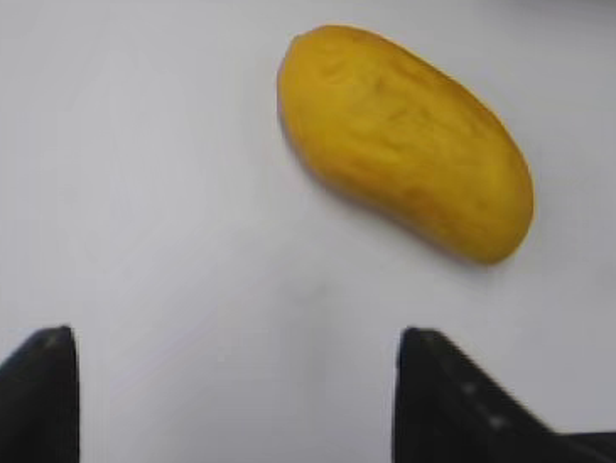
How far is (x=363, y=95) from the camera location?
1.105ft

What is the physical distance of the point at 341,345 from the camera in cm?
36.8

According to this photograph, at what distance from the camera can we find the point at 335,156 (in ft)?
1.123

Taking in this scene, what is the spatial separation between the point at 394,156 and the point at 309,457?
0.432 feet

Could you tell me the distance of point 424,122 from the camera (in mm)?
335

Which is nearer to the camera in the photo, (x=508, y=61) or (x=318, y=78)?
(x=318, y=78)

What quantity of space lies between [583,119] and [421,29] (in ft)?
0.275

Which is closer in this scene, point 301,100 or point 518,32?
point 301,100

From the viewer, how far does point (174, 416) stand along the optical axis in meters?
0.358

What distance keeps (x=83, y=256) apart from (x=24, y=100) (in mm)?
79

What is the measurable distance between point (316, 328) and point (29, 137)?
0.516ft

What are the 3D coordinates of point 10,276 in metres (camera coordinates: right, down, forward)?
(-0.132, 0.020, 0.361)

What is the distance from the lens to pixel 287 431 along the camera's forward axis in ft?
1.183

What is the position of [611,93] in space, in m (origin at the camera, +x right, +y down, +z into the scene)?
(0.139, -0.064, 0.397)

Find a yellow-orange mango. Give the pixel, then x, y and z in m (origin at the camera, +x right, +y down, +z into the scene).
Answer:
[407, 144], at (0.039, -0.035, 0.334)

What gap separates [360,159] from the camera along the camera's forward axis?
33.8cm

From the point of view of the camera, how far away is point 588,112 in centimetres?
39.4
